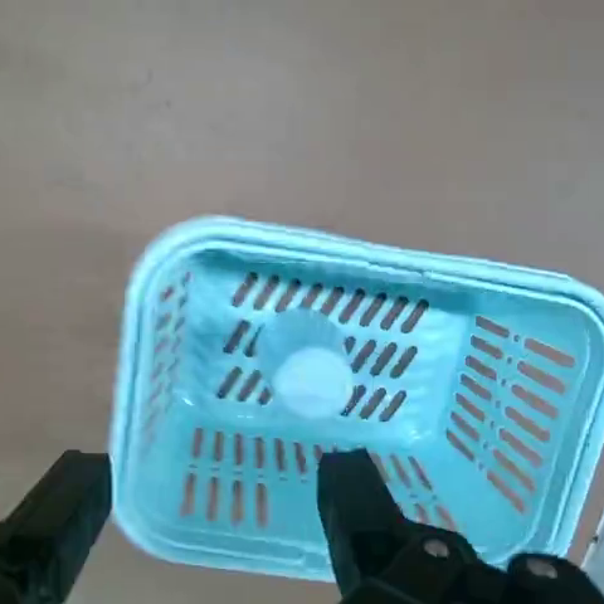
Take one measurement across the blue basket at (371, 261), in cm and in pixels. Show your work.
Actual size: about 27.8 cm
Edges: (116, 377), (603, 447)
Apparent size = sqrt((603 - 116)^2 + (447 - 377)^2) = 492 px
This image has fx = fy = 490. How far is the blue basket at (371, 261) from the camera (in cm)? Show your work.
Depth = focal length * actual size / apparent size = 490 * 27.8 / 492 = 27.7 cm
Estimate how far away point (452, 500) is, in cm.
36.9
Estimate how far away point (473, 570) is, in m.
0.087
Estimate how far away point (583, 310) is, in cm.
26.0
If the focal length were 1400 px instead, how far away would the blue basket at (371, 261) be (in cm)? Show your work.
Depth = focal length * actual size / apparent size = 1400 * 27.8 / 492 = 79.1 cm
